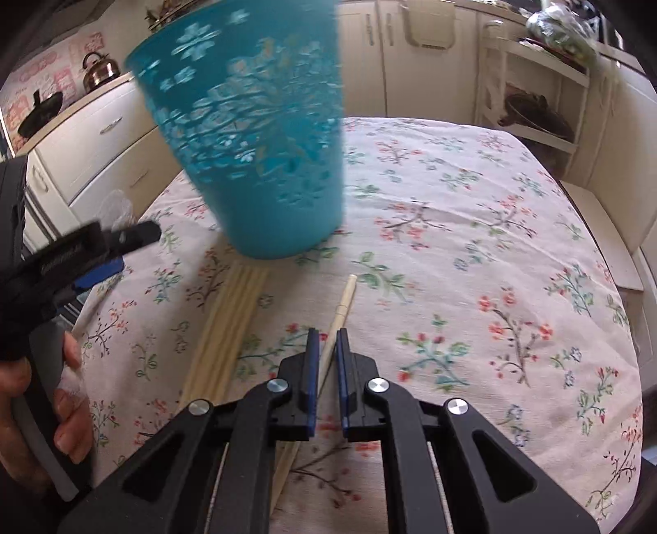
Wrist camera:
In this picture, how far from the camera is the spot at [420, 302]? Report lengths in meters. approximately 0.137 m
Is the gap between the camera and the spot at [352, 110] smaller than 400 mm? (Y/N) N
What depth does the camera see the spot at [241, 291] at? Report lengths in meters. approximately 0.160 m
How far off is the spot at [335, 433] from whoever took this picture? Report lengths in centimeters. approximately 10.0 cm
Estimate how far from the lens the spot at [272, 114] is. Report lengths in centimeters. approximately 9.4 cm
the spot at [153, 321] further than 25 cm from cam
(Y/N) N
